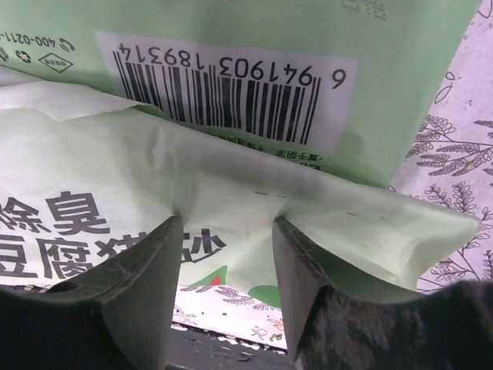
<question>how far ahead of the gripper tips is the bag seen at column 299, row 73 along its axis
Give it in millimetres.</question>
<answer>around 10 mm</answer>
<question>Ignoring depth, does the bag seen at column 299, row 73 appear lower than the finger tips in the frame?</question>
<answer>no</answer>
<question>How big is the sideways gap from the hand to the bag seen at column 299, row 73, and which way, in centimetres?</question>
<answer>2.2 cm to the right</answer>
